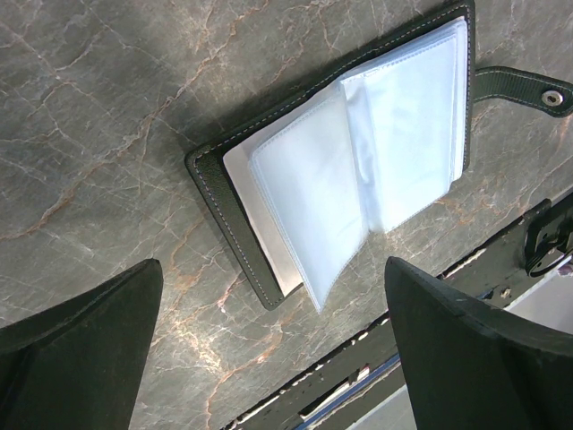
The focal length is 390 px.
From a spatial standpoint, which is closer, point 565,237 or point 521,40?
point 521,40

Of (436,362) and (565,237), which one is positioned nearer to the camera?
(436,362)

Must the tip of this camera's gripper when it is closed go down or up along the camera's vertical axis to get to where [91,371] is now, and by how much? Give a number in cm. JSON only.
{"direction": "down", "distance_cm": 1.8}

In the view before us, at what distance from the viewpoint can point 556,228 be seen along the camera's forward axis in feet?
1.160

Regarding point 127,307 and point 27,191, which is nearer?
point 127,307

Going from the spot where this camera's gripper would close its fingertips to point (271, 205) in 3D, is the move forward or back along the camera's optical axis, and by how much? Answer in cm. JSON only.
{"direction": "forward", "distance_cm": 2.2}

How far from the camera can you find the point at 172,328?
204 mm

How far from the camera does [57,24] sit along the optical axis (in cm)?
12.0

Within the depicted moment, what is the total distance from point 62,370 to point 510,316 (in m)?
0.099

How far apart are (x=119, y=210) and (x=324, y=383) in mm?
226

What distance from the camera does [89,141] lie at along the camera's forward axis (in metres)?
0.140

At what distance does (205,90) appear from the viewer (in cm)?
15.2

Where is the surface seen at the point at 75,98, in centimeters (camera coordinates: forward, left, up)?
(13.2, 7.3, 4.1)

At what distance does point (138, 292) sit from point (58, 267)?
0.061 metres

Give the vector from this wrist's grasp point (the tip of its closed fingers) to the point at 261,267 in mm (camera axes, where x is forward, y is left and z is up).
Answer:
(48, 7, -7)

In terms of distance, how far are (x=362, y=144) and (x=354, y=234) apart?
52 mm

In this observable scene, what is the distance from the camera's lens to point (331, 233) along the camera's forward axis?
0.202 m

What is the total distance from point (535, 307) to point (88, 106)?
501 millimetres

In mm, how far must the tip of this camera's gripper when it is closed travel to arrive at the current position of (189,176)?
54

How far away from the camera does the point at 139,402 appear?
220 millimetres

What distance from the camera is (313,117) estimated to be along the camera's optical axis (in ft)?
0.551

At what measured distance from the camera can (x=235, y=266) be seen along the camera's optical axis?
20.5 centimetres

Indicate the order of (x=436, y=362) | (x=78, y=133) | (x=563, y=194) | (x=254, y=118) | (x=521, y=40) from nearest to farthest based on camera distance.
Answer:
(x=436, y=362) < (x=78, y=133) < (x=254, y=118) < (x=521, y=40) < (x=563, y=194)

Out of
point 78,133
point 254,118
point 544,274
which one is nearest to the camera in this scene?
point 78,133

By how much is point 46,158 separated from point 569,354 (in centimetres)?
15.6

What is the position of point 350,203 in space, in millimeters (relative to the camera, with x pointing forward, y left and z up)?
(205, -34, 6)

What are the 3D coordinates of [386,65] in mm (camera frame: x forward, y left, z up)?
(175, -45, 67)
